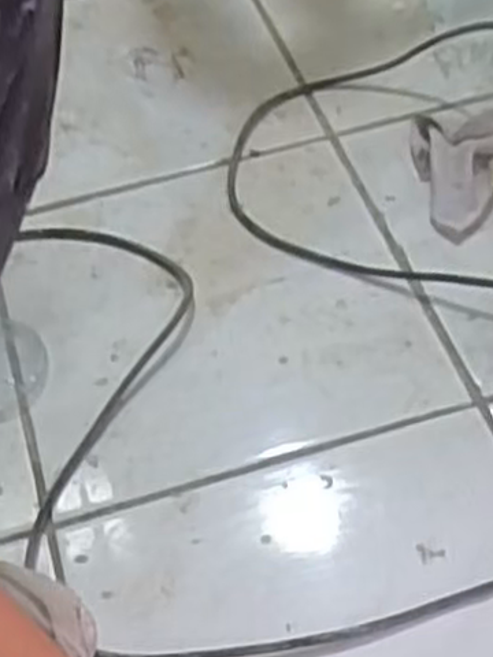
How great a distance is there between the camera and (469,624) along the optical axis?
573 mm

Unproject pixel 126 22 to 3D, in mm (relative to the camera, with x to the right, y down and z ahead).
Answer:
(-114, -290, 979)

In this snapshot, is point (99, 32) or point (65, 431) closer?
point (65, 431)

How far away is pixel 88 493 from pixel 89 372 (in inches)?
3.88

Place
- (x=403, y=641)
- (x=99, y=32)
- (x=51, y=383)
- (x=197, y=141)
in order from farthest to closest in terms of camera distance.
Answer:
(x=99, y=32)
(x=197, y=141)
(x=51, y=383)
(x=403, y=641)

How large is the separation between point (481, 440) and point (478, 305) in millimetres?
114

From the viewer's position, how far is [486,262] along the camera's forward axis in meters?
0.764

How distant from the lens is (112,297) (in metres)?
0.759

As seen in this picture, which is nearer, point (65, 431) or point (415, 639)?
point (415, 639)

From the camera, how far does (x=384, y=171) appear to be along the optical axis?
2.702 feet

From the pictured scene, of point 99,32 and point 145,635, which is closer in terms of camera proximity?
point 145,635

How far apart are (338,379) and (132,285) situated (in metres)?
0.180

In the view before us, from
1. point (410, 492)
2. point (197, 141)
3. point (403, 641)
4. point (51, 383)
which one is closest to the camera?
point (403, 641)

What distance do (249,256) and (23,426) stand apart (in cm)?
21.8

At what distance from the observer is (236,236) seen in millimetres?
786

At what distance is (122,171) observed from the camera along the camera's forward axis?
2.812 ft

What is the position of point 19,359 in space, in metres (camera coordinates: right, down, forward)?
(-0.162, 0.023, 0.712)

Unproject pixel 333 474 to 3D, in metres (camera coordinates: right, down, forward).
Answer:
(0.058, 0.097, 0.652)

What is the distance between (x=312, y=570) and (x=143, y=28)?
1.923ft

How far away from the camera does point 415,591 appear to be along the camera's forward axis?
585 mm

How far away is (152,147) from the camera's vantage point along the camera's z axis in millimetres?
871

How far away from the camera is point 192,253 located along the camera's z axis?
0.782 metres

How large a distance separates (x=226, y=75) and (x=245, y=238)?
216mm
